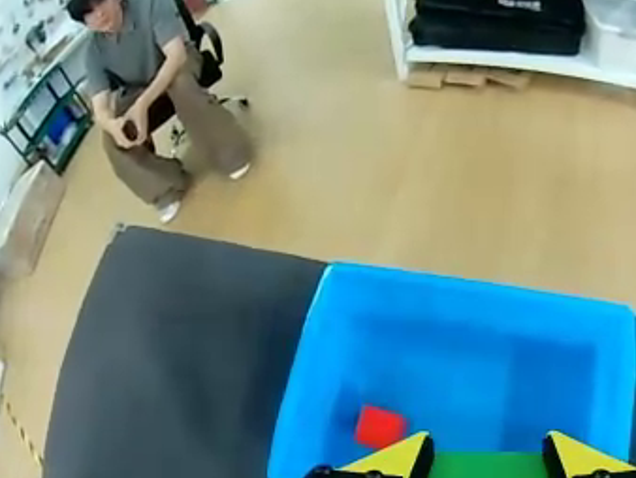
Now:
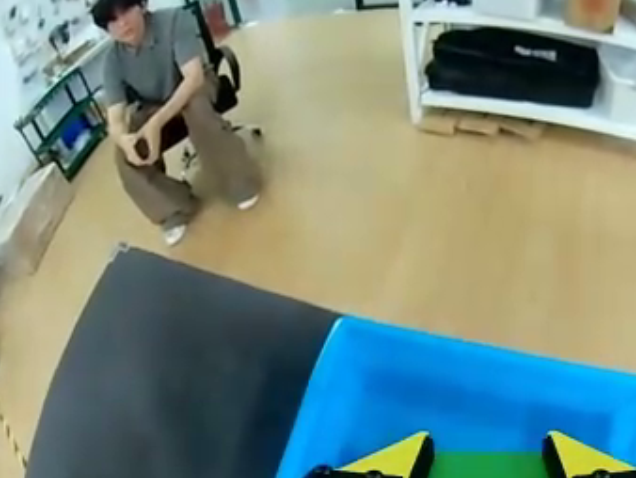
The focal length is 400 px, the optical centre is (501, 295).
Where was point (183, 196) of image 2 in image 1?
[174, 173]
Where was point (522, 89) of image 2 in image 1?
[507, 40]
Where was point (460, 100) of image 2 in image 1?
[445, 54]
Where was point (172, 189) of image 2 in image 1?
[163, 167]
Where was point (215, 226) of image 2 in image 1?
[208, 197]
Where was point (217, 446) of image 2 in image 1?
[222, 403]
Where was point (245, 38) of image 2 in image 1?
[225, 12]
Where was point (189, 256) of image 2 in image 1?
[185, 227]
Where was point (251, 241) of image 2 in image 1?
[245, 209]
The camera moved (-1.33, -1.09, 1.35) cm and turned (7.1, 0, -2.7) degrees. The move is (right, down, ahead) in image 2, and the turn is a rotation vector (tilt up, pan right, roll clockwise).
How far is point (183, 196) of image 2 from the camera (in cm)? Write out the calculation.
In image 1: (174, 173)
Lens distortion: too large to triangulate
Depth ≈ 123.2 cm
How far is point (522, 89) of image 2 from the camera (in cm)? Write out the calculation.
In image 1: (507, 40)
Lens distortion: too large to triangulate
Depth ≈ 146.7 cm
